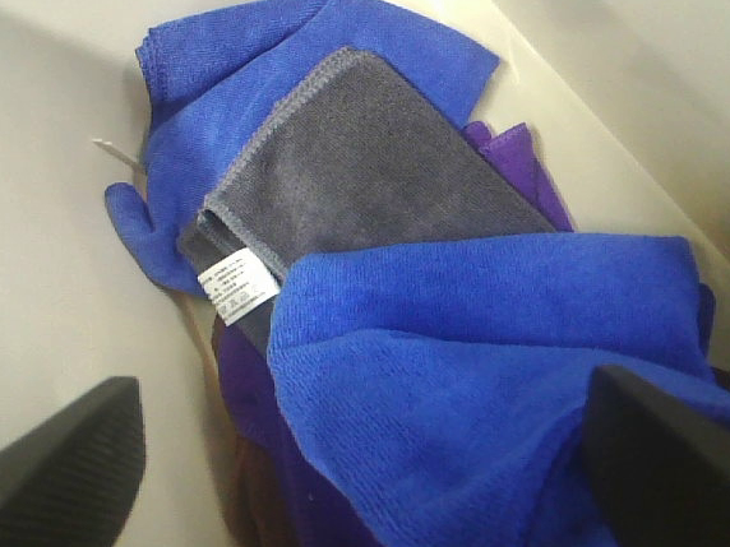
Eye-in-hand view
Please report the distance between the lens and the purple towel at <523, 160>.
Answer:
~263 mm
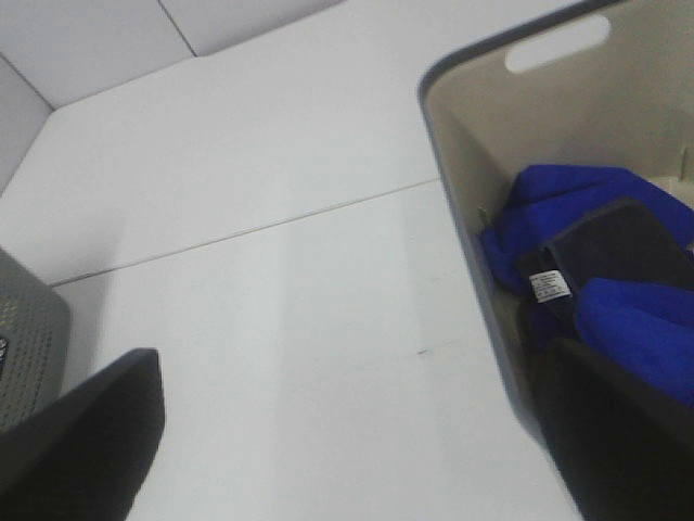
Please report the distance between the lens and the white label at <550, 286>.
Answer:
~465 mm
